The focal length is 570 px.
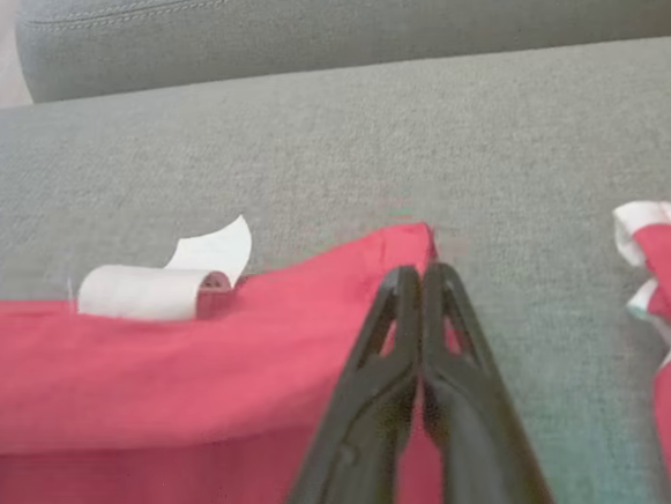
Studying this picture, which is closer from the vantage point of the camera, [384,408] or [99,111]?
[384,408]

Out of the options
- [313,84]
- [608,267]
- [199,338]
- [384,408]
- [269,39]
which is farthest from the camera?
[269,39]

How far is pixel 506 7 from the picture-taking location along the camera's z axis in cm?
37.5

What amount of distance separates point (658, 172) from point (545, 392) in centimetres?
9.5

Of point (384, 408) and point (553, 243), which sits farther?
point (553, 243)

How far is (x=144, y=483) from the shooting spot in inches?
6.13

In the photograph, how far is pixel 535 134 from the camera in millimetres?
215

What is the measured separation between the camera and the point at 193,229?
22.2cm

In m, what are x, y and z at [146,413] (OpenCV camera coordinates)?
(-0.044, 0.038, 0.143)

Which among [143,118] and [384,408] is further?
[143,118]

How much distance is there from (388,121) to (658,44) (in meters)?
0.140

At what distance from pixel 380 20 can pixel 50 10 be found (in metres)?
0.250

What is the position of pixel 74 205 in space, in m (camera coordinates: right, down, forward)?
(-0.106, -0.019, 0.249)

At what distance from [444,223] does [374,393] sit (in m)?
0.126

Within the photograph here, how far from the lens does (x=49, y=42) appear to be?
451 millimetres

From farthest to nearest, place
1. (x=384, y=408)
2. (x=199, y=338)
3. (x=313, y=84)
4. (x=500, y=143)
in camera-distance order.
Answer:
(x=313, y=84)
(x=500, y=143)
(x=199, y=338)
(x=384, y=408)

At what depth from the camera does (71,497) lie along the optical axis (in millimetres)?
160

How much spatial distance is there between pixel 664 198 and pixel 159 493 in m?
0.178

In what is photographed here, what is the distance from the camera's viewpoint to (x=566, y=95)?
0.230m

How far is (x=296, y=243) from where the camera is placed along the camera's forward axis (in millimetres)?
206

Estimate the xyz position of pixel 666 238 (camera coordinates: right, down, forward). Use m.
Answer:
(0.084, -0.003, 0.134)

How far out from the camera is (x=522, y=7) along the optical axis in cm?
37.3

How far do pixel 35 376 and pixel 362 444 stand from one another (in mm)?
115
